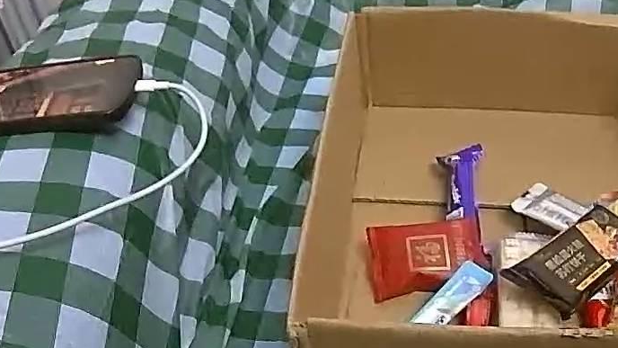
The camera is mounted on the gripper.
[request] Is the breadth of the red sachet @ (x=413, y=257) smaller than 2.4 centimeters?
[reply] Nope
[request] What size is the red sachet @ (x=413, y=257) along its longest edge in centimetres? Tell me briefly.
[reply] Roughly 7.8 centimeters at its longest.
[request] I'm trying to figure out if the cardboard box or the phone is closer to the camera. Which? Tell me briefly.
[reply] The phone is the nearer one.
